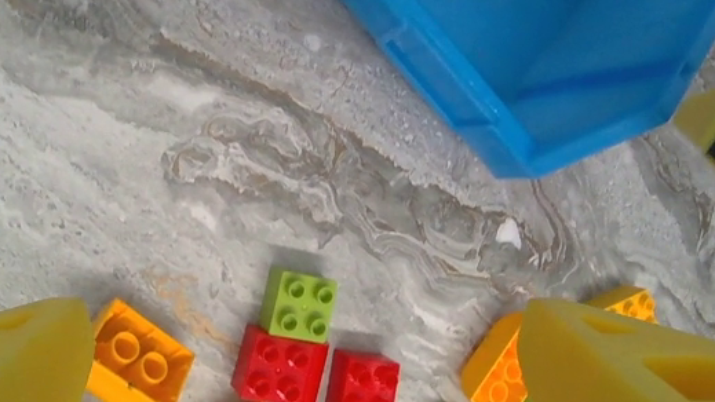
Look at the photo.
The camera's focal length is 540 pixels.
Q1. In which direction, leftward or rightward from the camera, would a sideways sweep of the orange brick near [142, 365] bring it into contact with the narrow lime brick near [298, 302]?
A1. rightward

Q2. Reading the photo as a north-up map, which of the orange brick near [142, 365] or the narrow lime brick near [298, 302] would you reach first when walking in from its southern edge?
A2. the orange brick

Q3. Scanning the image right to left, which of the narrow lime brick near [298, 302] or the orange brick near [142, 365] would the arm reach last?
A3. the orange brick

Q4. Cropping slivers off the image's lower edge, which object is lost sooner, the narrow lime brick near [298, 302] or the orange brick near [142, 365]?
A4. the orange brick

